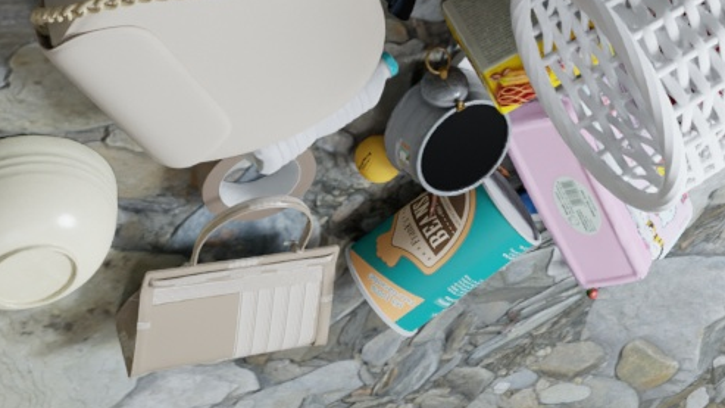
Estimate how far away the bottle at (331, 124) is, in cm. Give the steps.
Opposite edges: (257, 172), (398, 65)
Physical span across the line of sight ≈ 13.7 cm
Apparent span = √((398 − 257)² + (172 − 65)²) = 177 px
Focal length ≈ 1350 px
Distance = focal length × physical span / apparent span = 1350 × 13.7 / 177 = 104.5 cm
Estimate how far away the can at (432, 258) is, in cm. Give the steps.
Opposite edges: (366, 300), (519, 190)
Physical span across the line of sight ≈ 16.9 cm
Apparent span = √((519 − 366)² + (300 − 190)²) = 188 px
Distance = focal length × physical span / apparent span = 1350 × 16.9 / 188 = 121.4 cm
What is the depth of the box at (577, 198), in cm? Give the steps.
Opposite edges: (508, 118), (686, 229)
Physical span across the line of sight ≈ 18.7 cm
Apparent span = √((686 − 508)² + (229 − 118)²) = 210 px
Distance = focal length × physical span / apparent span = 1350 × 18.7 / 210 = 120.2 cm
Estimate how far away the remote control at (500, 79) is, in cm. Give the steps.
Opposite edges: (466, 56), (518, 107)
Physical span across the line of sight ≈ 6.2 cm
Apparent span = √((518 − 466)² + (107 − 56)²) = 73 px
Distance = focal length × physical span / apparent span = 1350 × 6.2 / 73 = 114.7 cm
